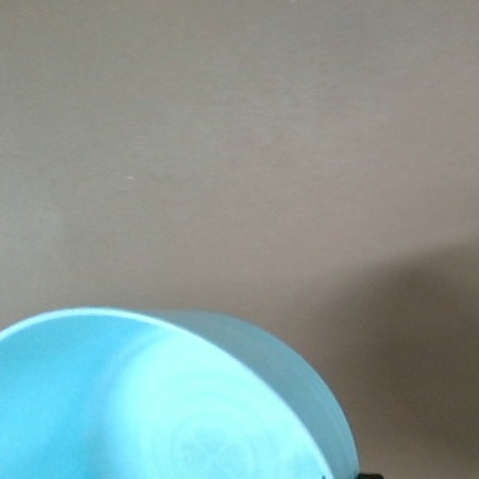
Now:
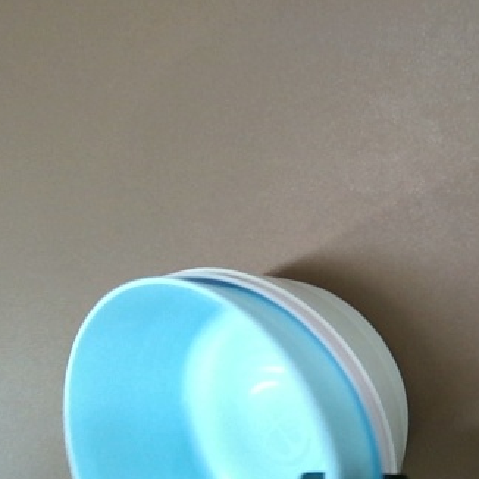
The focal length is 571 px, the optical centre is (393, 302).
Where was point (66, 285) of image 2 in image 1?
out of view
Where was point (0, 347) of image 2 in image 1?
out of view
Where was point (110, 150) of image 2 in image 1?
out of view
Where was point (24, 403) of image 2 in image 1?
out of view
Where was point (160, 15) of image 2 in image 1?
out of view
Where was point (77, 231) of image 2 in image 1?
out of view
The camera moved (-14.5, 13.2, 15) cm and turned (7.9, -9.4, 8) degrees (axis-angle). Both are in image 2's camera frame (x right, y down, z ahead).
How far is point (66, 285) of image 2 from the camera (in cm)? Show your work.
Same point in image 1: out of view, so can't triangulate
Depth by eye: about 26.9 cm
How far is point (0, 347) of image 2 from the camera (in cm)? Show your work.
Same point in image 1: out of view, so can't triangulate
Depth by eye: about 29.4 cm
